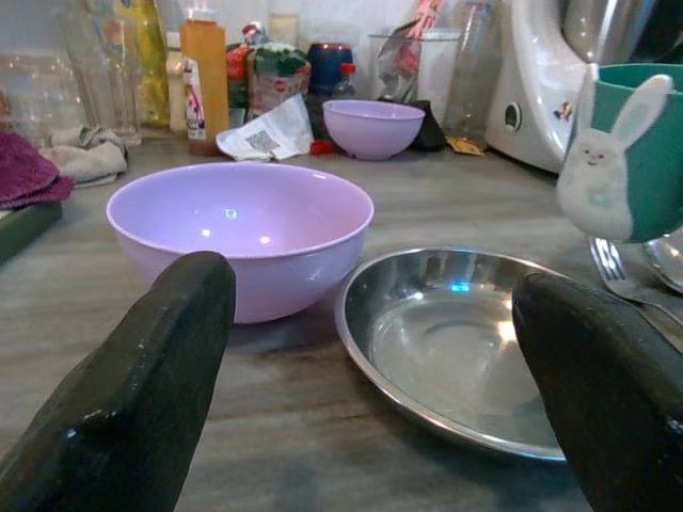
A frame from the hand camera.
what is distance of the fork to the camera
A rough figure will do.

32 centimeters

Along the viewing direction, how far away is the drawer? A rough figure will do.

The camera can't see the drawer from here.

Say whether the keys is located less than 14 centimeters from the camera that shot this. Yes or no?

I'd need a view that shows the keys, and this one doesn't.

